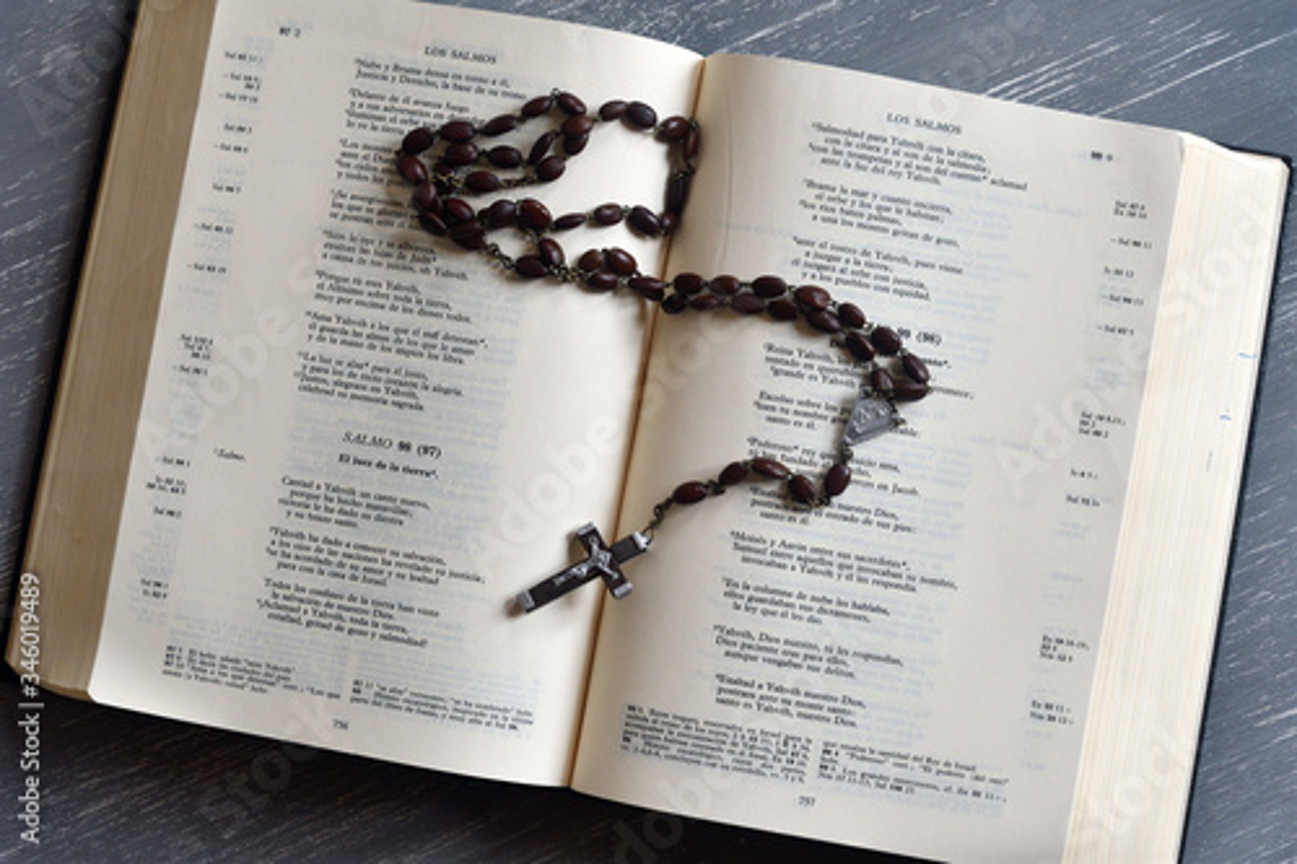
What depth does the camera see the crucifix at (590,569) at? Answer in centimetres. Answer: Roughly 49.5 centimetres.
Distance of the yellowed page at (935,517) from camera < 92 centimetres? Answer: Yes.
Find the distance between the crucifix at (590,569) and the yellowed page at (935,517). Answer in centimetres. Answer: Roughly 9.7 centimetres.
